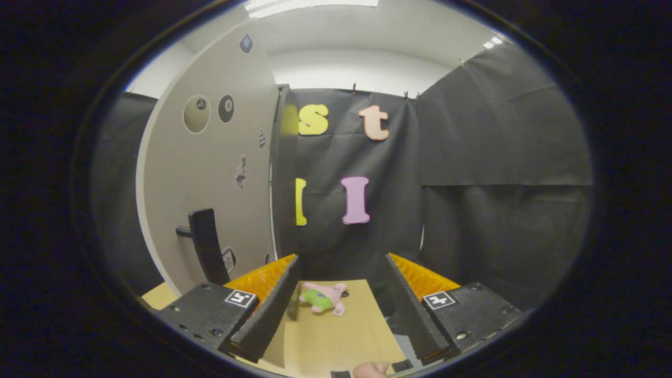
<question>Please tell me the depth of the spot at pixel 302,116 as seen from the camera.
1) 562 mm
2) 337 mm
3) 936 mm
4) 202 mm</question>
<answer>3)</answer>
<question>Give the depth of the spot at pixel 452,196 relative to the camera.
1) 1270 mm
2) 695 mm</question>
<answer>2)</answer>
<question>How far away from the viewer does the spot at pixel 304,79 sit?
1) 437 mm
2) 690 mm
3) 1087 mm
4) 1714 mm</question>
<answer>3)</answer>
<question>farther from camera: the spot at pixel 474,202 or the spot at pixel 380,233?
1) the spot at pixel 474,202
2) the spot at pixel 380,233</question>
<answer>2)</answer>
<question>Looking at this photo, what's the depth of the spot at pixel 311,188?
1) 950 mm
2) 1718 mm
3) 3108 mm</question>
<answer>1)</answer>
